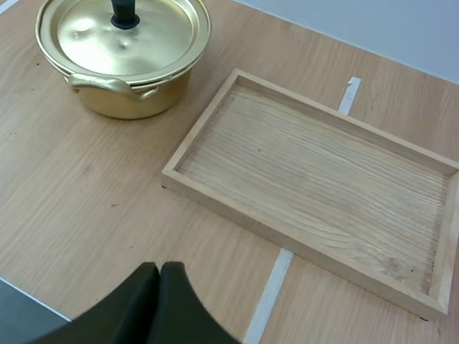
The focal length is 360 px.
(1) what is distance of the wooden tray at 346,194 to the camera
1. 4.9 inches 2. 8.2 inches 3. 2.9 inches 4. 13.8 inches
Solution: 4
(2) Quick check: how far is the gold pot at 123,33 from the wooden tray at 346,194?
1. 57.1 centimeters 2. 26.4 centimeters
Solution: 2
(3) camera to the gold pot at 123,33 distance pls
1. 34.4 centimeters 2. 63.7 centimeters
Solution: 1
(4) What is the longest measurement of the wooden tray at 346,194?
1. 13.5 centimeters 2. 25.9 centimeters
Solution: 2
